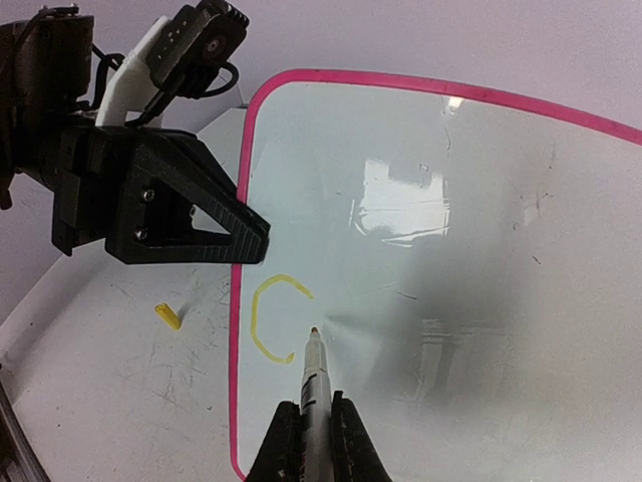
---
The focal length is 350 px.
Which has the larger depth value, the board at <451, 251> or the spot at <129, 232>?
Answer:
spot at <129, 232>
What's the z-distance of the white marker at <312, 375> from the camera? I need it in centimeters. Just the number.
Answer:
11.1
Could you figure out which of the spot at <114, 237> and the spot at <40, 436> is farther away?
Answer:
spot at <40, 436>
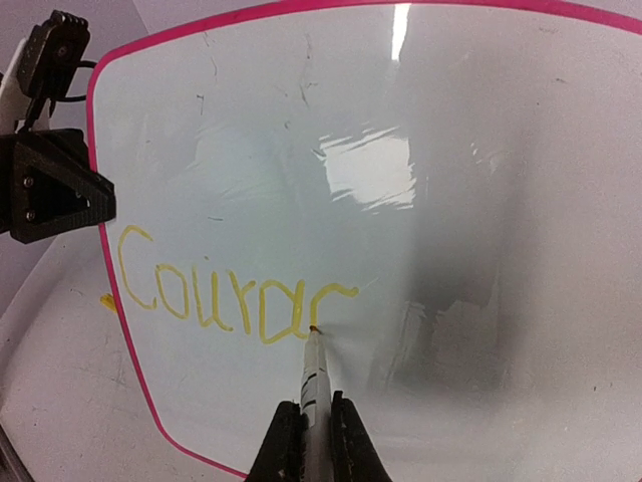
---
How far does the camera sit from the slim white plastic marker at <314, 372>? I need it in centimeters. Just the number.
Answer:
11.0
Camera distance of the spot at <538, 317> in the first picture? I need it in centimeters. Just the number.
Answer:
11.7
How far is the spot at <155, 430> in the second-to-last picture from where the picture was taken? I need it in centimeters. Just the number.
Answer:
28.8
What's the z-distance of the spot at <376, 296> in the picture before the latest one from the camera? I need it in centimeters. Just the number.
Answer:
14.2
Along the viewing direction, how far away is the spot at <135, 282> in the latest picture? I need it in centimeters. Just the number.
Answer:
17.7
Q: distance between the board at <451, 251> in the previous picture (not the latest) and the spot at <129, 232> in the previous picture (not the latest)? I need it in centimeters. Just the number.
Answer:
14.8
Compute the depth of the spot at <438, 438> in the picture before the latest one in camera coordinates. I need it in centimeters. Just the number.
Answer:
14.9
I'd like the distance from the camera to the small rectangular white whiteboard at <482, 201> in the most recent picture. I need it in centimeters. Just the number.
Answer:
10.7
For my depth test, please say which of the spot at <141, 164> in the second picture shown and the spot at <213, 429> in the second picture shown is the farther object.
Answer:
spot at <213, 429> in the second picture shown
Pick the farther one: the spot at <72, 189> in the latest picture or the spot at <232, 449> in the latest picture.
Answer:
spot at <232, 449> in the latest picture
